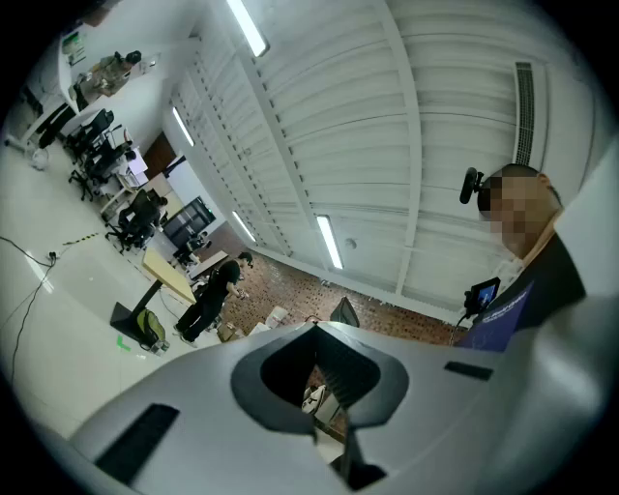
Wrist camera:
Depth of the surface at (396, 247) from the viewer?
A: 2.15 meters B: 3.04 meters C: 1.52 meters
Answer: A
the camera and the surface at (272, 210) more than 5 meters apart?
A: Yes B: No
Answer: B
distance from camera to the surface at (268, 203)?
A: 14.34 meters B: 6.92 meters C: 3.34 meters
Answer: C
Would you say the surface at (270, 251) or the surface at (237, 168) is farther from the camera?
A: the surface at (237, 168) B: the surface at (270, 251)
Answer: B
I'm wondering how far the surface at (396, 247) is from the surface at (270, 251).
A: 2.14 meters B: 3.97 meters C: 1.16 meters
Answer: B
The surface at (336, 220) nearer to the lens than the surface at (302, 290)?
A: Yes B: No
Answer: A
I want to know how far the surface at (272, 210) is from the surface at (268, 203).
A: 0.20 meters B: 0.06 meters C: 0.34 meters D: 0.11 meters
Answer: A
